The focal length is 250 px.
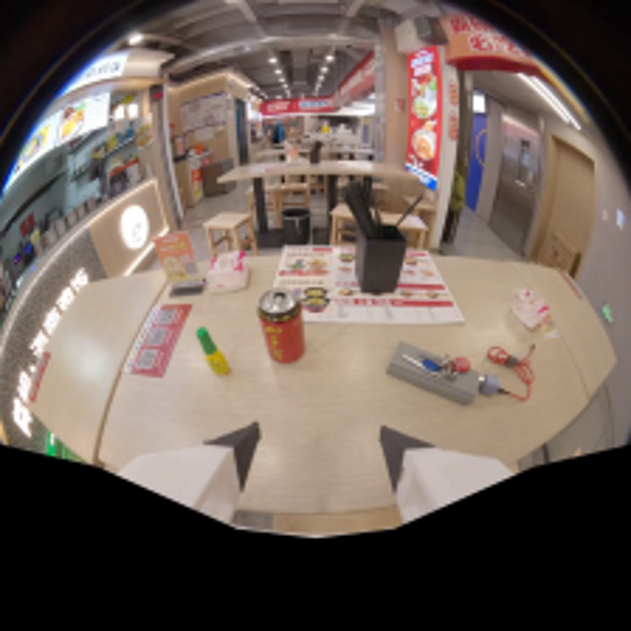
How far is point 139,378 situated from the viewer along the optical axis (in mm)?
365

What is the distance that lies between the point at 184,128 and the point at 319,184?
9.579 ft

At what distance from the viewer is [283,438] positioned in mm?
307

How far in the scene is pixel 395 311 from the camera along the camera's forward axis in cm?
47.8

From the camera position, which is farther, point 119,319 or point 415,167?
point 415,167

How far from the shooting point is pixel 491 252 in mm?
2228

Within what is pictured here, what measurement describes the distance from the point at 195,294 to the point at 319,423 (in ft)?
1.355

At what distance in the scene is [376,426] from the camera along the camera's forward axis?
31.5 centimetres

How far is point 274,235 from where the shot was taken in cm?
214.6

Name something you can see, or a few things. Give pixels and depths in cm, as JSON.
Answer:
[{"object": "flat grey case", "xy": [435, 373], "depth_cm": 33.4}, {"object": "printed menu mat", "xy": [390, 308], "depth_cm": 48.4}, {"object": "black utensil holder", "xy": [381, 257], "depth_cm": 45.8}, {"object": "red can", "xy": [283, 325], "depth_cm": 33.7}, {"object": "yellow-green marker", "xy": [212, 350], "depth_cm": 34.5}, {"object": "keychain", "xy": [460, 364], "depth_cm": 33.5}]

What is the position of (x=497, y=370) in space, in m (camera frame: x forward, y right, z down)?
(0.361, 0.341, 0.100)

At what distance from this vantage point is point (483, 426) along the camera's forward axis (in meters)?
0.291

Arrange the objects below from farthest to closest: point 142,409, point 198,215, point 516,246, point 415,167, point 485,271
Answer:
point 198,215
point 516,246
point 415,167
point 485,271
point 142,409

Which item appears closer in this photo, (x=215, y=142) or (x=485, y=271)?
(x=485, y=271)

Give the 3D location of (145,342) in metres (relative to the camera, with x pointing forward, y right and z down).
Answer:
(0.428, -0.360, 0.053)

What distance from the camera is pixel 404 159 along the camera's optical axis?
7.098 feet

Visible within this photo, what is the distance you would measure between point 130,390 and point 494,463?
0.506 meters

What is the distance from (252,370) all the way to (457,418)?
13.33 inches
